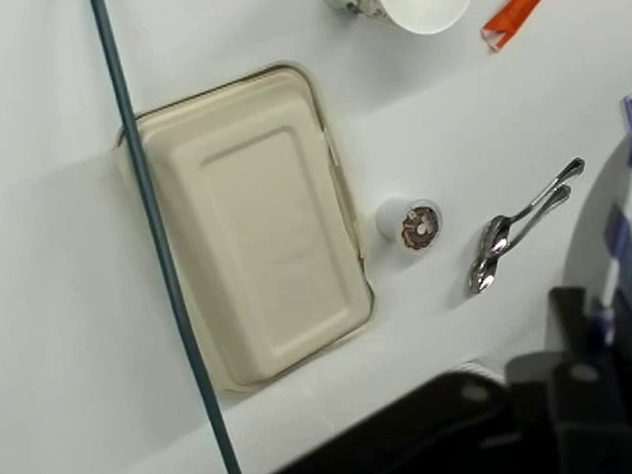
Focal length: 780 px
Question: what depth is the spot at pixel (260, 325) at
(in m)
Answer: I'd say 0.59m.

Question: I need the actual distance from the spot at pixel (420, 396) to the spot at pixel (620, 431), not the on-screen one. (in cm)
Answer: That's roughly 3cm.

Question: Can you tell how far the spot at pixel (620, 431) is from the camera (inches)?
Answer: Close to 4in.

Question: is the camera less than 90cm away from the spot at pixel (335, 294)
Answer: yes

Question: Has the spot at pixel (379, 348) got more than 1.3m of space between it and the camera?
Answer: no

